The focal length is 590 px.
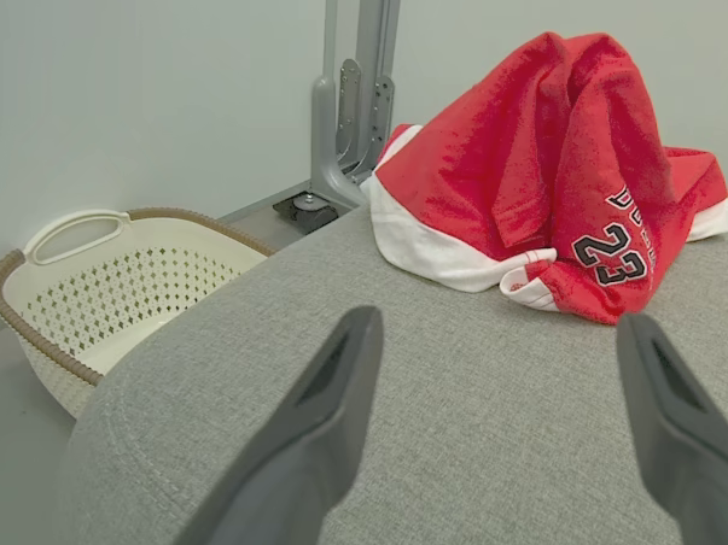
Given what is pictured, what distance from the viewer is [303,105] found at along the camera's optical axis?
869mm

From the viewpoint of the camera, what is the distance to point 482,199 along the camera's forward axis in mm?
321

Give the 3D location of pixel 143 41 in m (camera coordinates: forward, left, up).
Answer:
(0.650, 0.218, 0.232)

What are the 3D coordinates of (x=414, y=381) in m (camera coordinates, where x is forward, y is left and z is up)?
(0.265, -0.023, -0.049)

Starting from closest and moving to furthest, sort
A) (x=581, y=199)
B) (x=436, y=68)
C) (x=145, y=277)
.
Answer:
(x=581, y=199)
(x=145, y=277)
(x=436, y=68)

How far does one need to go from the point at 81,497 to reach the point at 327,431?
225mm

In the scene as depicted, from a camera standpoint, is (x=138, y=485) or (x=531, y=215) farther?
(x=531, y=215)

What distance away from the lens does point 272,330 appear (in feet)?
0.971

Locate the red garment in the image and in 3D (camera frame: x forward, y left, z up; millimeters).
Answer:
[553, 174], at (308, -101, 53)

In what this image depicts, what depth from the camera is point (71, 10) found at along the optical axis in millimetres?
584

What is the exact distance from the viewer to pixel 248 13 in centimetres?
73.6

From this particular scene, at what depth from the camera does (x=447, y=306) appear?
1.002 ft

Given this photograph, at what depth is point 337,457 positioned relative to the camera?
3.23 inches

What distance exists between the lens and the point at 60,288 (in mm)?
659

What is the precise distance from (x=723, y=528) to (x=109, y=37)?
676 mm

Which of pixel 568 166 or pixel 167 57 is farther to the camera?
pixel 167 57

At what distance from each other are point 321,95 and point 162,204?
10.77 inches
